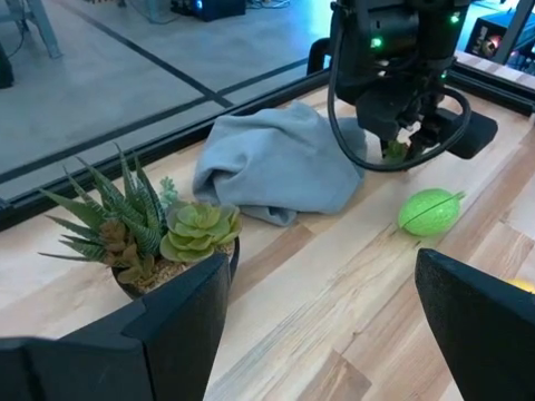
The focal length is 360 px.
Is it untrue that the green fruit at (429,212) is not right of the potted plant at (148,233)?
Yes
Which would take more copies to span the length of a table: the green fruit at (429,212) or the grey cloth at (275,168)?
The green fruit
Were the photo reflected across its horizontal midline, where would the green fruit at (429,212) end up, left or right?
Right
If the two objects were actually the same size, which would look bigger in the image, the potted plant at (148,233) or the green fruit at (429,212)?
The potted plant
